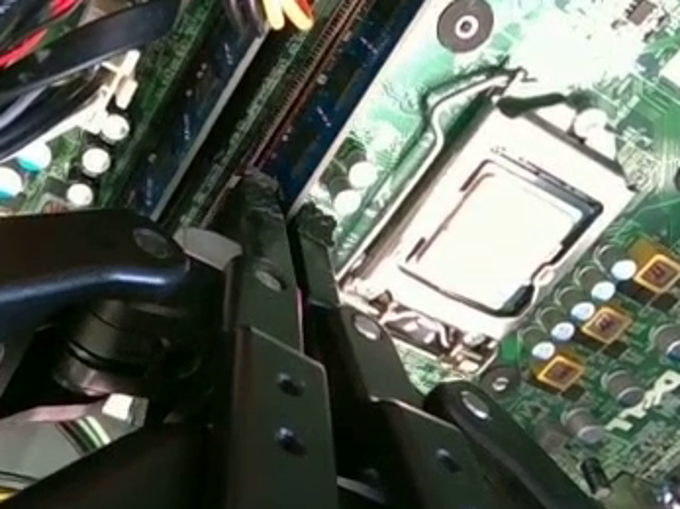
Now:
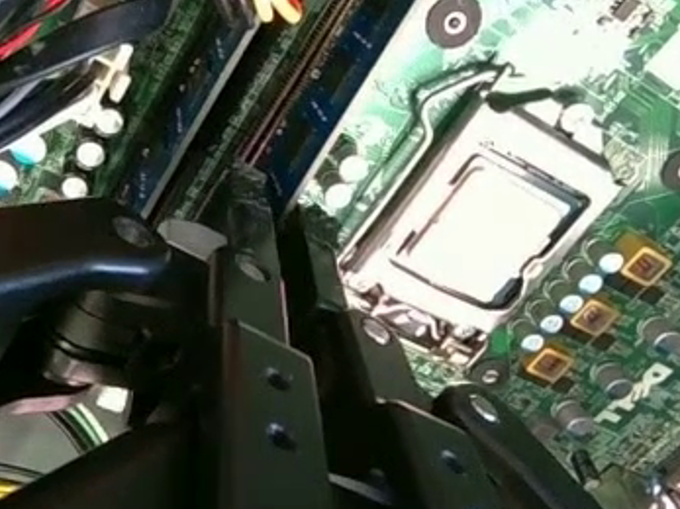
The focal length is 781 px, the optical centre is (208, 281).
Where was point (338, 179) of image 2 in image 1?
[347, 185]
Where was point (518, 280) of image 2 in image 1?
[529, 288]
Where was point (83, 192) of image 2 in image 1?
[88, 199]
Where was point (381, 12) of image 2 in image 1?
[387, 17]
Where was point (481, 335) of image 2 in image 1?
[491, 343]
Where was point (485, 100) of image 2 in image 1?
[496, 105]
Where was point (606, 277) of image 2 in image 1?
[618, 283]
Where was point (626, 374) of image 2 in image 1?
[637, 382]
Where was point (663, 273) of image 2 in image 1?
[676, 280]
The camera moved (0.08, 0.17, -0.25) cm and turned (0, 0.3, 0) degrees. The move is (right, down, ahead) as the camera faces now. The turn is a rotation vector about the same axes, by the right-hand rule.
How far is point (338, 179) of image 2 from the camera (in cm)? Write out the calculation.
Match in image 1: (347, 185)
Lens distortion: small
Corrected for the turn = (347, 185) rotated by (0, -0.3, 0) degrees = (343, 185)
Shift in y = 185 - 179 = 6 px, too small to triangulate
Depth by eye ≈ 18.1 cm
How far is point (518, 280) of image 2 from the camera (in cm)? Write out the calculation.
Match in image 1: (529, 288)
Lens distortion: small
Corrected for the turn = (529, 288) rotated by (0, -0.3, 0) degrees = (524, 288)
Shift in y = 288 - 280 = 8 px, too small to triangulate
Depth by eye ≈ 19.9 cm
